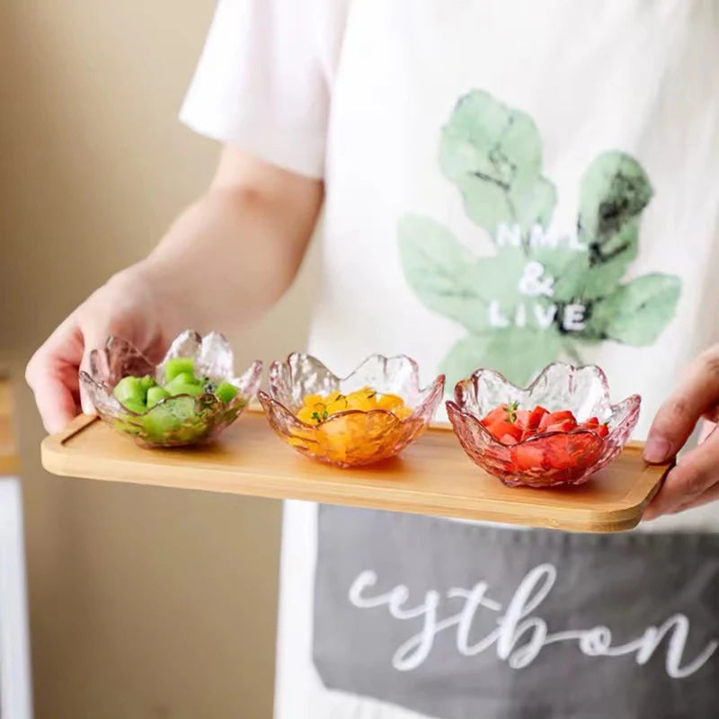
### Along its longest axis, how long is the glass bowl with green food located at x=170, y=389?
(A) 0.055 m (B) 0.104 m
B

### What would the glass bowl with orange food located at x=350, y=408 measure tip to tip?
(A) 0.103 m (B) 0.058 m
A

### The bamboo serving tray located at x=360, y=488 — how long is it?
(A) 0.346 m (B) 0.161 m
A

### If you measured straight from the bamboo serving tray located at x=360, y=488 to the glass bowl with orange food located at x=350, y=408 with a ruler, what would you get?
(A) 0.074 m (B) 0.150 m (C) 0.301 m
A

